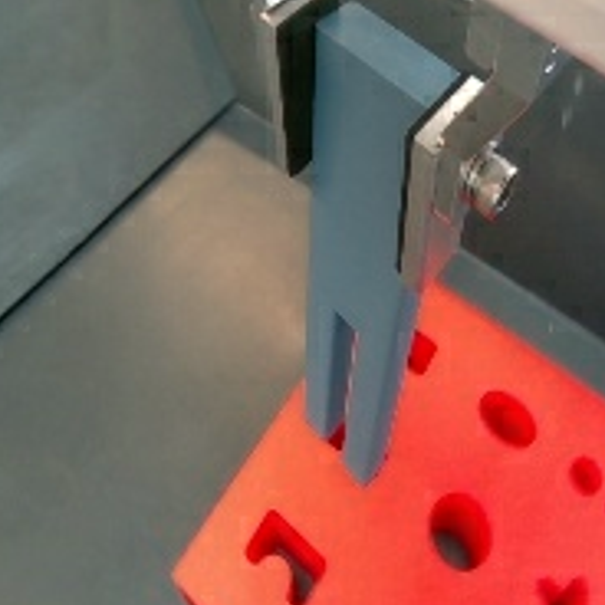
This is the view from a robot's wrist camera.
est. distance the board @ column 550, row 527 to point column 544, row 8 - 277 millimetres
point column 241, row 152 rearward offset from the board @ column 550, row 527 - 236 millimetres
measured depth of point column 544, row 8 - 72 millimetres
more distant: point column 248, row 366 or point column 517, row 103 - Point column 248, row 366
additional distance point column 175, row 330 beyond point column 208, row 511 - 71 millimetres
